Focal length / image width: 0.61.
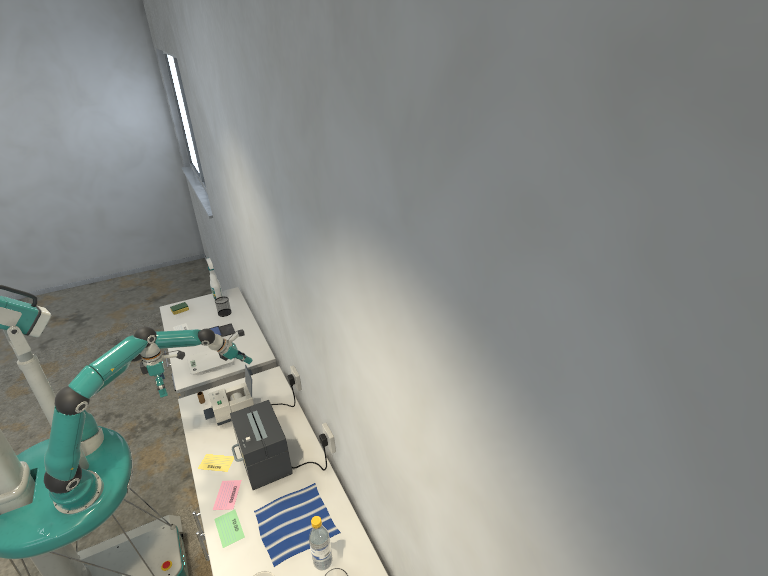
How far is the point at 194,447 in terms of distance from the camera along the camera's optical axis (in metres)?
2.011

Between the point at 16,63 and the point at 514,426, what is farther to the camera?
the point at 16,63

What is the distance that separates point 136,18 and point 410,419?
488.8 centimetres

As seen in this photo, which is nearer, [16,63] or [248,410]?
[248,410]

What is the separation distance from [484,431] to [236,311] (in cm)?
244.2

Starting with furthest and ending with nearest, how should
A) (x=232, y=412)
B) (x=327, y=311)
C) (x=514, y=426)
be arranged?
(x=232, y=412) > (x=327, y=311) > (x=514, y=426)

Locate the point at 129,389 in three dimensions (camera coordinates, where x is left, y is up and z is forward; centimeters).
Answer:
(191.9, -76.5, 359.4)

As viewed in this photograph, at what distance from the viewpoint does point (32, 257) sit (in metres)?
4.776

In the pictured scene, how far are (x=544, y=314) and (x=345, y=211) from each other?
0.607m

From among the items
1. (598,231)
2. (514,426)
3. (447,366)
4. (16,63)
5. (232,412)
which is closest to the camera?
(598,231)

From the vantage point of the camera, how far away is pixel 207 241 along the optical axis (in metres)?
4.743

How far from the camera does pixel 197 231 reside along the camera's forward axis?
541.6 cm

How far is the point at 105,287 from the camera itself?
502.7 centimetres

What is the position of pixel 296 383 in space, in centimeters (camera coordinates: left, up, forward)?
(38.6, -42.1, 210.1)

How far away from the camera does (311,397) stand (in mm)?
1974

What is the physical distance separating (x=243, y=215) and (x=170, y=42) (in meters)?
1.743

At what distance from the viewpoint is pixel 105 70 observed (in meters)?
4.406

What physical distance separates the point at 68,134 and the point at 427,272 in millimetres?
4989

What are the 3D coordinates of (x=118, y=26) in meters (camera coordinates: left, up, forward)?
(2.403, 2.367, 4.313)

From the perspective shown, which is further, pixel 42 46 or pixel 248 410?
pixel 42 46

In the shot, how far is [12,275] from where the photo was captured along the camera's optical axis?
15.625 feet

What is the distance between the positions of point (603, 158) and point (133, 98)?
5.207 m

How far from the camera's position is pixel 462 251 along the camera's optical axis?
0.681 meters
